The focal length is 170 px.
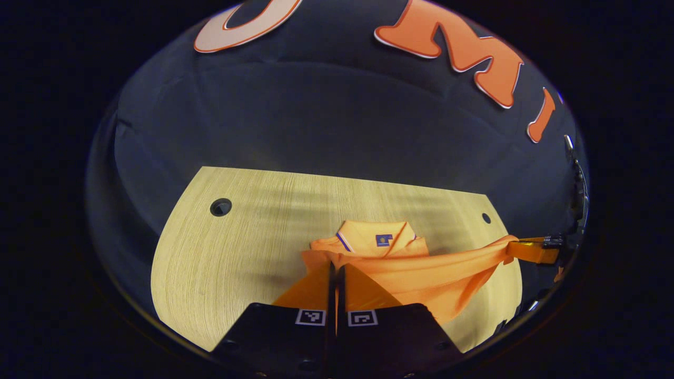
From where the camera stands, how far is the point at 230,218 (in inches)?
12.32

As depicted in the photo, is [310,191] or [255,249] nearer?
[255,249]

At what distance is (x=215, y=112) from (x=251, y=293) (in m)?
0.42

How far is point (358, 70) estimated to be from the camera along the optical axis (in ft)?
0.70

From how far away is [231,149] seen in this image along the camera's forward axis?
35.2 cm

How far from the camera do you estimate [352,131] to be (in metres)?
0.33

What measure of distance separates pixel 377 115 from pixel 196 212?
47.3 centimetres

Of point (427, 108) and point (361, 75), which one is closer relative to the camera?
point (361, 75)

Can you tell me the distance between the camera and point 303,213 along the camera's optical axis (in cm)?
36.2

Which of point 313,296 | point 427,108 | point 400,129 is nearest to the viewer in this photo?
point 313,296

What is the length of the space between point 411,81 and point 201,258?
545mm

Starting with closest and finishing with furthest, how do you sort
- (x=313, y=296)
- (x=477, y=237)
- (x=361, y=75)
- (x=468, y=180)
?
(x=313, y=296) < (x=361, y=75) < (x=477, y=237) < (x=468, y=180)

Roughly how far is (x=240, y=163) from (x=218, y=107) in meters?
0.19

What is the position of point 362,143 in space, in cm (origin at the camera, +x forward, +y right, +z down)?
(36.0, 5.7, -12.7)

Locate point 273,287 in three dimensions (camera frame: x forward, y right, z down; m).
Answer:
(0.229, -0.107, 0.182)

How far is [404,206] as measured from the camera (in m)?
0.43

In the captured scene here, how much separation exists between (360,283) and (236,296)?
24.4 centimetres

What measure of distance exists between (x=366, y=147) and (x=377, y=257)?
0.884ft

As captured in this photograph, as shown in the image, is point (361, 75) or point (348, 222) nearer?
point (361, 75)

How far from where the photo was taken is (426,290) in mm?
221

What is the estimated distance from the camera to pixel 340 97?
0.859 ft

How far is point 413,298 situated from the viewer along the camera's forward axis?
0.21 meters

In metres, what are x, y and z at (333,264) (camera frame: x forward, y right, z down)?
(0.136, -0.003, 0.071)
